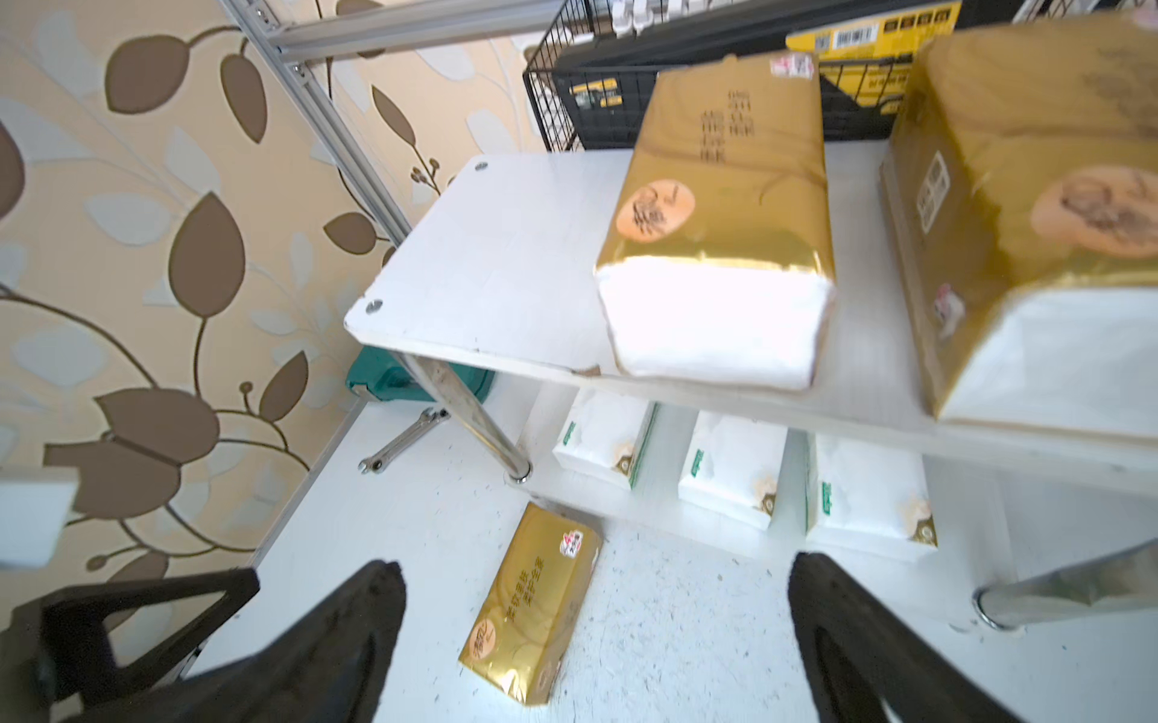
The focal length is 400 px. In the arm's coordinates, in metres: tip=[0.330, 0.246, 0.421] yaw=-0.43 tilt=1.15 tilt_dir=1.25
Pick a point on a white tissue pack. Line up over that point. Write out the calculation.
White tissue pack: pixel (730, 478)
Spot straight below the gripper: (686, 676)
Offset right in the image ≈ 0.066 m
Offset up in the image ≈ 0.136 m
Image right, in the arm's axes = (cos(yaw), sin(yaw)) = (cos(-0.43), sin(-0.43)) = (0.909, -0.417)
Image up, in the arm's axes = (-sin(yaw), cos(yaw)) = (0.417, 0.909)
Move = offset right · image right + offset up · image up = 0.066 · (0.909, -0.417) + 0.136 · (0.417, 0.909) = (0.117, 0.096) m
Target = tip + move = (0.330, 0.246) + (0.117, 0.096) = (0.447, 0.342) m
Length of the move = √(0.117² + 0.096²) = 0.151 m
Already lined up (within 0.02 m)? 0.151 ≥ 0.02, so no
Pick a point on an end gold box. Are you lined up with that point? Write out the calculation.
End gold box: pixel (520, 634)
Spot straight below the gripper: (686, 676)
Offset right in the image ≈ -0.152 m
Offset up in the image ≈ 0.028 m
Image right, in the arm's axes = (cos(yaw), sin(yaw)) = (cos(-0.43), sin(-0.43)) = (0.909, -0.417)
Image up, in the arm's axes = (-sin(yaw), cos(yaw)) = (0.417, 0.909)
Move = offset right · image right + offset up · image up = -0.152 · (0.909, -0.417) + 0.028 · (0.417, 0.909) = (-0.126, 0.089) m
Target = tip + move = (0.330, 0.246) + (-0.126, 0.089) = (0.204, 0.335) m
Length of the move = √((-0.126)² + 0.089²) = 0.154 m
Lined up (within 0.02 m)? 0.154 ≥ 0.02, so no
